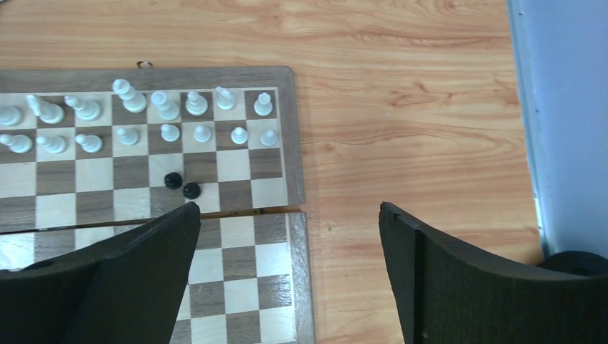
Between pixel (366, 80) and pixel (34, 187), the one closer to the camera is pixel (34, 187).
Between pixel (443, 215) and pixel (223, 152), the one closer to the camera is pixel (223, 152).
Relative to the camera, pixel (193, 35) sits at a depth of 13.0 inches.
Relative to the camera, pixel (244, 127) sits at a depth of 11.9 inches.
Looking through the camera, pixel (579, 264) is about 13.2 inches away.
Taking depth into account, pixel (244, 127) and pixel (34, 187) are 7.4 inches apart.
